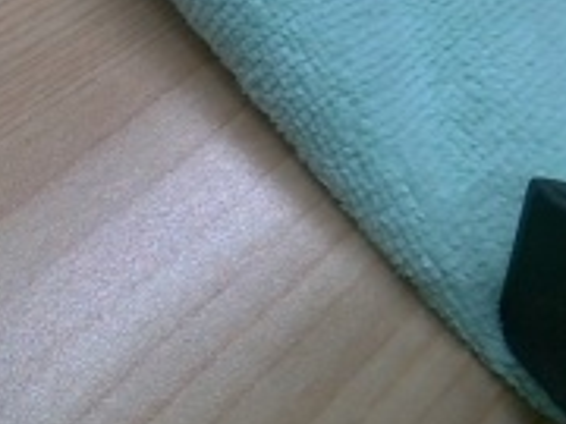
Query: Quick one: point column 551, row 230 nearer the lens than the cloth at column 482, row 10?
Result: Yes
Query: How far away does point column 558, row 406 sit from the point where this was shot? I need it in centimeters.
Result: About 9.7 cm
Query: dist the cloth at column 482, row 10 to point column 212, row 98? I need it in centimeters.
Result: About 4.6 cm
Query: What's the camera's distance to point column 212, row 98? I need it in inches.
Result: About 4.6 in
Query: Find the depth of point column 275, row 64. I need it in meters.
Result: About 0.102 m
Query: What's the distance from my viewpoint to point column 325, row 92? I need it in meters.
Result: About 0.102 m
